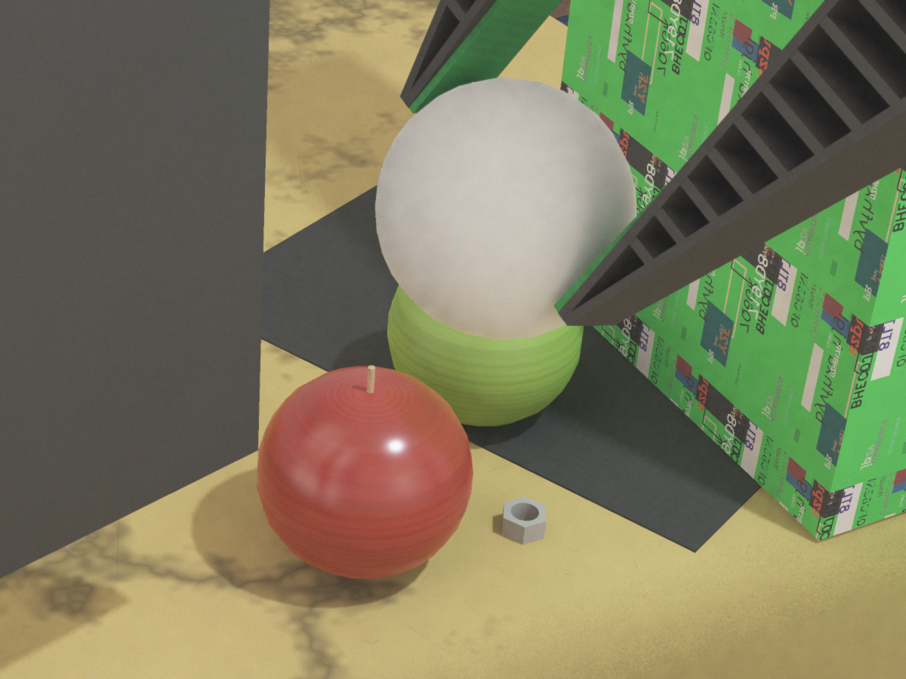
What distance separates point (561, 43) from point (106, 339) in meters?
0.58

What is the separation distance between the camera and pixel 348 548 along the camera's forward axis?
0.67m

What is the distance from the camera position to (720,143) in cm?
36.2

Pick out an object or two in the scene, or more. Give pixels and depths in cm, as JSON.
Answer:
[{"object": "nut", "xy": [523, 520], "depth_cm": 74.2}]

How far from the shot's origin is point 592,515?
2.453 feet

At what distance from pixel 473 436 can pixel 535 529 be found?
0.218ft

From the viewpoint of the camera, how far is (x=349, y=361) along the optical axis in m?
0.82

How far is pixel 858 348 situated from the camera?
0.70 meters

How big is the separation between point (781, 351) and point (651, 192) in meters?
0.10

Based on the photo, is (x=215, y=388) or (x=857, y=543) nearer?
(x=215, y=388)

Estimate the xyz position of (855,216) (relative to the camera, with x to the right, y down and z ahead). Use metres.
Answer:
(0.141, -0.043, 0.681)

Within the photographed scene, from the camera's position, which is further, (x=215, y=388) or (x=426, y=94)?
(x=215, y=388)

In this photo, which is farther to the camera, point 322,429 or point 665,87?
point 665,87

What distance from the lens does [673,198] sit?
370mm

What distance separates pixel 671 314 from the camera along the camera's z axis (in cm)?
79.7

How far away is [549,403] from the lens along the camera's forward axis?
778 millimetres

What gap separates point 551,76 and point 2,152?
1.945 feet

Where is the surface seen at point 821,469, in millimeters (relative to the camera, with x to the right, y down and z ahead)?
(139, 49, 731)
